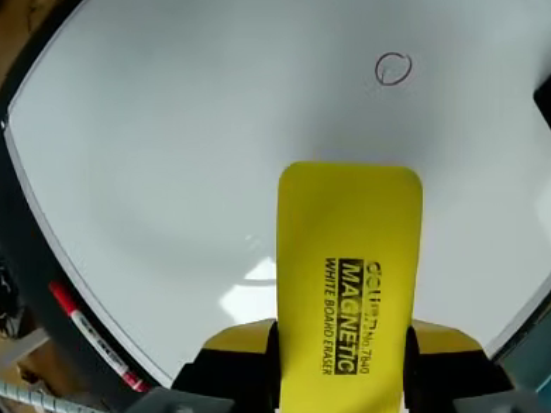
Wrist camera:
Which of the eraser at pixel 350,295 and pixel 259,76 is at the greater distance from the camera?
(A) the eraser at pixel 350,295
(B) pixel 259,76
B
Distance of pixel 462,6 from the lens?
(A) 41 cm
(B) 19 cm
B
Would pixel 97,95 be farther from the viewpoint than pixel 323,174?
(A) Yes
(B) No
A
